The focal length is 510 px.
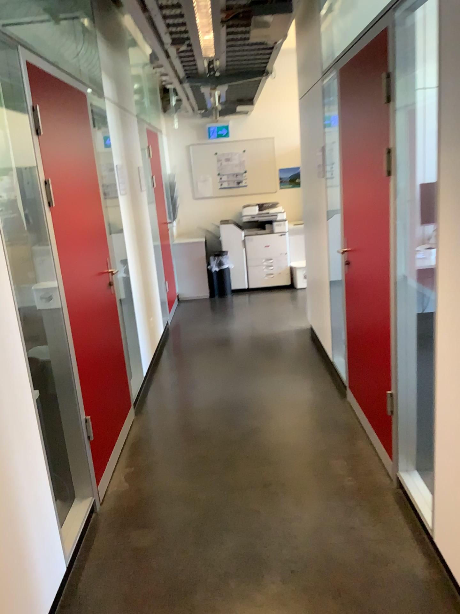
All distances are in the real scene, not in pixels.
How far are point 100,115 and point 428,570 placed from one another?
3.33 meters

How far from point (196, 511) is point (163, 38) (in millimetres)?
2500

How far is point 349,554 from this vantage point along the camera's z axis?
6.96 ft

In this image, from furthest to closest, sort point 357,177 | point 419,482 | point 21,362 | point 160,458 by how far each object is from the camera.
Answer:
1. point 160,458
2. point 357,177
3. point 419,482
4. point 21,362

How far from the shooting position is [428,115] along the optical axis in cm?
199

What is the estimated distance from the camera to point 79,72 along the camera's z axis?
3.14m

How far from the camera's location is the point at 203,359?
4492mm

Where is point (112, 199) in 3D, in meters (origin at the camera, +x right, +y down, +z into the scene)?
(-0.81, -0.70, 3.53)

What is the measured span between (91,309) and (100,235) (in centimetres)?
55

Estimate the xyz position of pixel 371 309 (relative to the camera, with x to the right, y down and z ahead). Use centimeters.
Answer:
(73, 5, 263)

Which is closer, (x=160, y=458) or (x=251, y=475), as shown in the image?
(x=251, y=475)

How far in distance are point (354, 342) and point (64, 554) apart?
1.90 m

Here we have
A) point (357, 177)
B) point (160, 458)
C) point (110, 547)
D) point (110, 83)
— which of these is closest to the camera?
point (110, 547)

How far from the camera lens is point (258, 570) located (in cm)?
208

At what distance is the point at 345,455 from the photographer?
2846 mm

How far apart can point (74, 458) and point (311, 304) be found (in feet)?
8.76

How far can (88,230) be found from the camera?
294 centimetres

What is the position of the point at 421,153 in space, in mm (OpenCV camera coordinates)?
(772, -587, 2041)

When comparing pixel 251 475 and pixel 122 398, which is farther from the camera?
pixel 122 398

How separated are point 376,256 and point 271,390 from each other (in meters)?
1.61

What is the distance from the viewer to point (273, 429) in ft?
10.5

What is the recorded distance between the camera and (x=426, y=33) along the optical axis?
194 cm

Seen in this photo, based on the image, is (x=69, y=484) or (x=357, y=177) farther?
(x=357, y=177)
